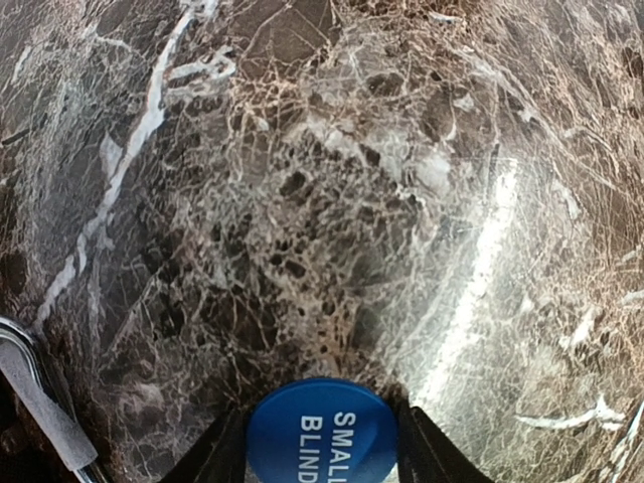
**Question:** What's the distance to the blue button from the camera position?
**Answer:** Somewhere near 9.0 centimetres.

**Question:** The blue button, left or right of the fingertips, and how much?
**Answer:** Roughly 0.1 centimetres to the left for the blue button.

